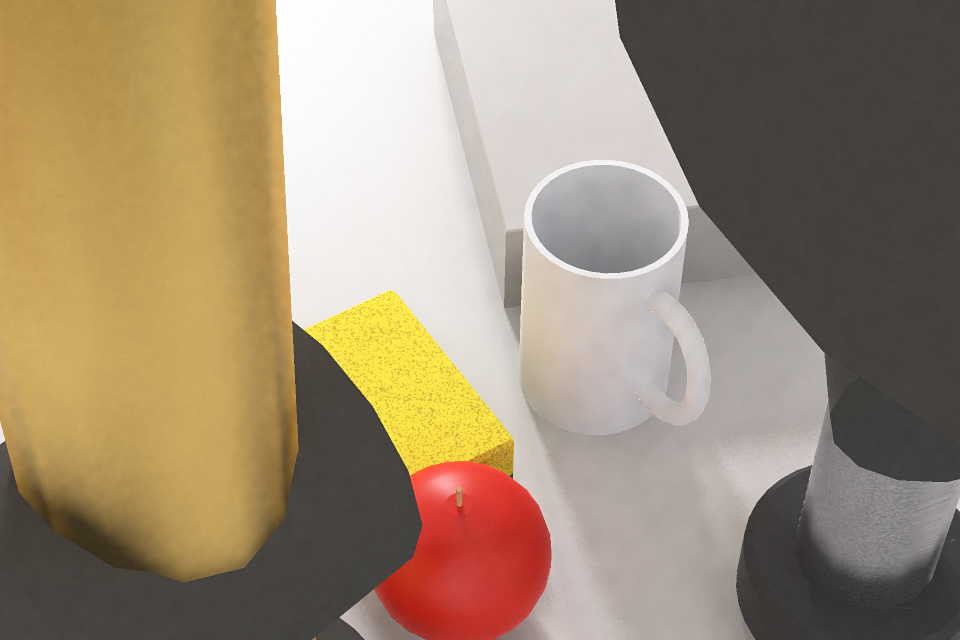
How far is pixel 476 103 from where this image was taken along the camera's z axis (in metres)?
0.91

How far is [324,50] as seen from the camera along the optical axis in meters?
1.02

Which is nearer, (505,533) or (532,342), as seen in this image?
(505,533)

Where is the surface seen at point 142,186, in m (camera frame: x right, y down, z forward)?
(-0.075, -0.030, 0.421)

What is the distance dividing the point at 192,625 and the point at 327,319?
12.33 inches

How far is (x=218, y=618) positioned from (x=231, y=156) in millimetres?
178

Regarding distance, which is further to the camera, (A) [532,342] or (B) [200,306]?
(A) [532,342]

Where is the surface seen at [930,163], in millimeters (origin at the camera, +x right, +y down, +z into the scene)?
(50, -17, 209)

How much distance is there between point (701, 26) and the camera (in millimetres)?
225

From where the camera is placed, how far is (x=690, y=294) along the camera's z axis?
2.973 feet

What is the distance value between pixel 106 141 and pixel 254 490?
16.1 centimetres

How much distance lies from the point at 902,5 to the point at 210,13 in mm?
223

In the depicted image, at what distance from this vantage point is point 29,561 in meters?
0.54

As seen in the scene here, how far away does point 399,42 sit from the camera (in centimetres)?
102.3

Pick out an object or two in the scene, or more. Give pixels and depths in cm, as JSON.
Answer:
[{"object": "mug", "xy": [606, 320], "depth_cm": 79.1}]

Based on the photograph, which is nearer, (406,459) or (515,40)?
(406,459)

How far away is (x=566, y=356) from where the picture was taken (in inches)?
32.07

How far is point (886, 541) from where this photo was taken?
0.71m
